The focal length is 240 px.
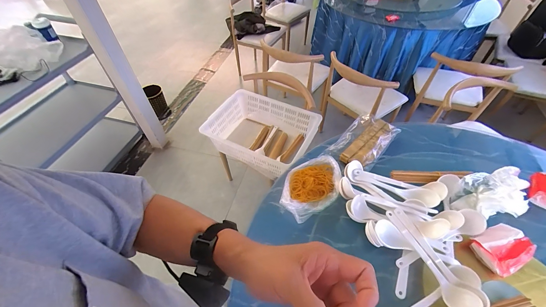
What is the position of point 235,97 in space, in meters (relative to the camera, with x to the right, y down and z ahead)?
(-0.220, -0.324, 1.366)

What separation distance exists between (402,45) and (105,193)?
1980 mm

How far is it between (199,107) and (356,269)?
2.012 metres

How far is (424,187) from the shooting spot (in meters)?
0.791

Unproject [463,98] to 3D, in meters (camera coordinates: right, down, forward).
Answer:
(1.285, -0.369, 1.586)

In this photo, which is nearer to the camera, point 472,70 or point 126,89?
point 472,70

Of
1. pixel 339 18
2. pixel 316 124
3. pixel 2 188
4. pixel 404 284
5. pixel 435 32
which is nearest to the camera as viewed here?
pixel 2 188

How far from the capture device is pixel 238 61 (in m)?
2.233

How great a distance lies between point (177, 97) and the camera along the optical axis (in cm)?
215.3

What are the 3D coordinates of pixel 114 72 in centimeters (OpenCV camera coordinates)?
(-113.9, -58.0, 168.9)

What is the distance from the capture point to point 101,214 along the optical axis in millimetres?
318

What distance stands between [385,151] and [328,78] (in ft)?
2.688

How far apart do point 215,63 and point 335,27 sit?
47.32 inches

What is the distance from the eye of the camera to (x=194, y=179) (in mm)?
1751

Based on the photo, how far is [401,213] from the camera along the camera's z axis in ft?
2.285

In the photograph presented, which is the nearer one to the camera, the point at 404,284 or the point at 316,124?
the point at 404,284

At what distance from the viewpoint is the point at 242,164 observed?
5.589ft

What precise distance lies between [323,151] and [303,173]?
0.150 m

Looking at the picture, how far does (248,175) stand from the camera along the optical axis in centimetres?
168.8

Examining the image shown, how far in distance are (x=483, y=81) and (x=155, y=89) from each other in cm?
228.7

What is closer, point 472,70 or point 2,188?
point 2,188

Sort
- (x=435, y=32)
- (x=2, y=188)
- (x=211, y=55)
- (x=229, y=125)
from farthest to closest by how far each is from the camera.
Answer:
1. (x=211, y=55)
2. (x=435, y=32)
3. (x=229, y=125)
4. (x=2, y=188)

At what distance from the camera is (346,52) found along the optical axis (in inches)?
74.27
